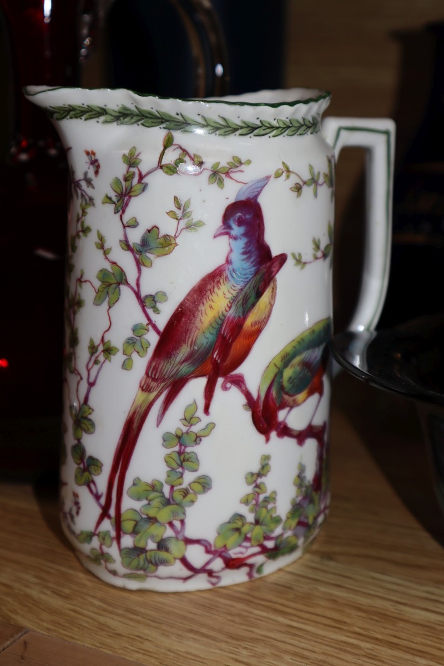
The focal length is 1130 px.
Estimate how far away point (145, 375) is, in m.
0.384
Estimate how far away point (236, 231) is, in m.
0.379
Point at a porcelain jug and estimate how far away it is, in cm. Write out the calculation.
Pixel: (202, 326)
Edge pixels: (182, 590), (226, 99)
Span in the image = sqrt((226 - 182)**2 + (590 - 99)**2) = 493 px
Actual span ~ 17.0 cm
Depth = focal length * actual span / span in the image = 1130 * 17.0 / 493 = 39.0 cm
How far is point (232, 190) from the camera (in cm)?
37.7
